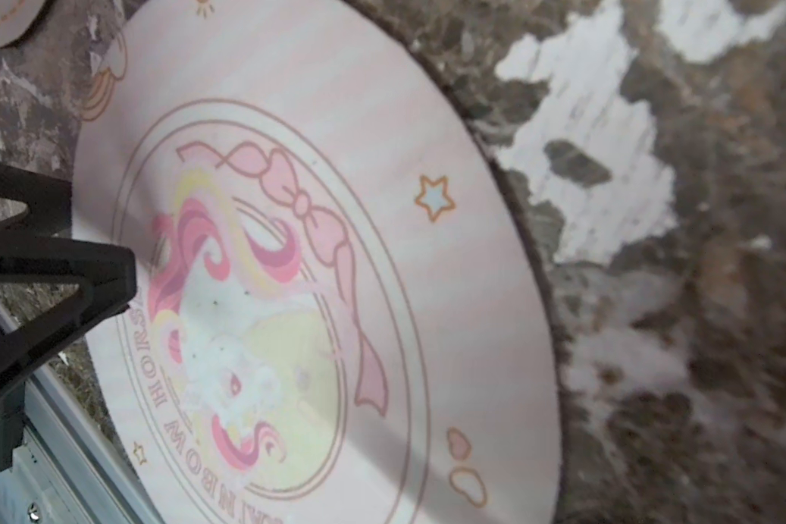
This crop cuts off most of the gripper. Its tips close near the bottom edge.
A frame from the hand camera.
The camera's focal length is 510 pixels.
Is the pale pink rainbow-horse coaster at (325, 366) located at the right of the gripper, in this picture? nope
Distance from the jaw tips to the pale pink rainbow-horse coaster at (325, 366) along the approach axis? 0.034 m more.
